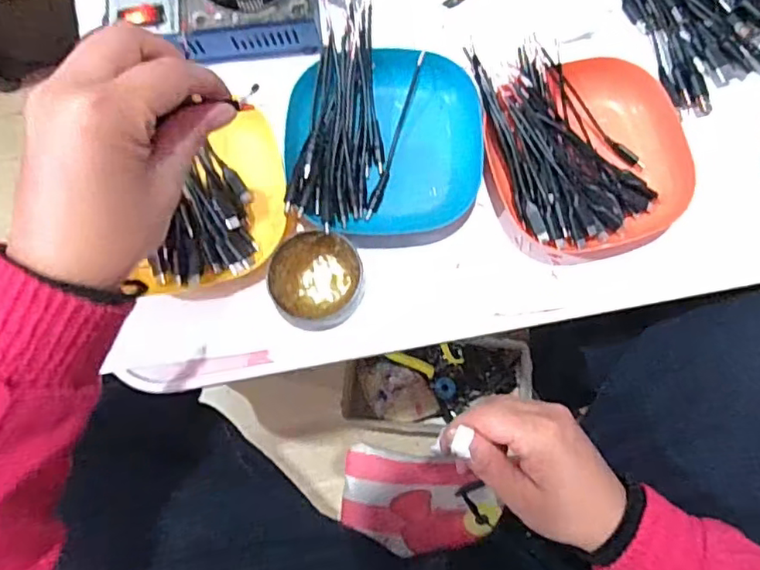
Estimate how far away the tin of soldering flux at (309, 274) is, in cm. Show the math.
Endpoints: (314, 229), (314, 330)
Actual span: about 7.0 cm
Span in pixels = 330 - 229 = 101 px
Focal length: about 590 px
Depth = focal length * actual span / span in pixels = 590 * 7.0 / 101 = 40.9 cm
